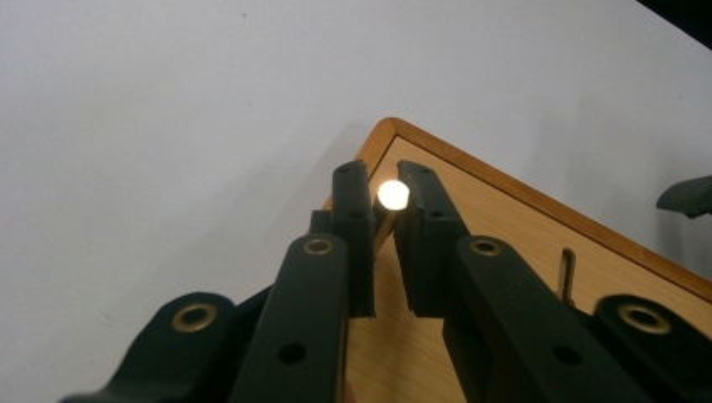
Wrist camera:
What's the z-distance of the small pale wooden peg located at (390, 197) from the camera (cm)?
Maybe 9.7 centimetres.
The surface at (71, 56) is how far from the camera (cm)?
That's 13.9 centimetres.
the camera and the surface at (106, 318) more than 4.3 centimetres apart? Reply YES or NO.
YES
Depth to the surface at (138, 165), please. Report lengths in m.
The surface at (138, 165) sits about 0.128 metres away.
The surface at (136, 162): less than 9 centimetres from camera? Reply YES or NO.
NO
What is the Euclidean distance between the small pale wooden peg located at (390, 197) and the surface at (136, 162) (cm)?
About 9.3 centimetres, straight-line.
